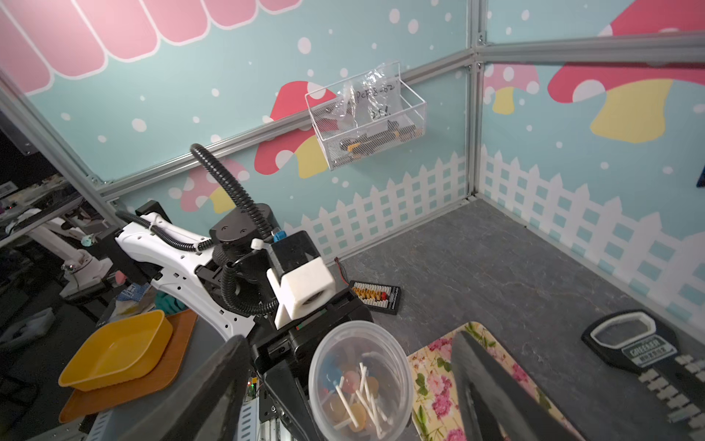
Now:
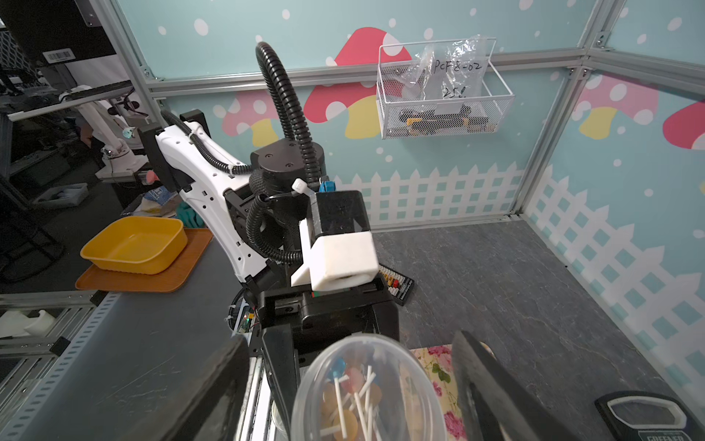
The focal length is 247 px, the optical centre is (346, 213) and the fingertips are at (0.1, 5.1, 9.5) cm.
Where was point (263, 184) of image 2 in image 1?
[226, 255]
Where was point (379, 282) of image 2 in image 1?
[348, 294]
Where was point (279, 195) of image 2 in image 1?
[243, 258]
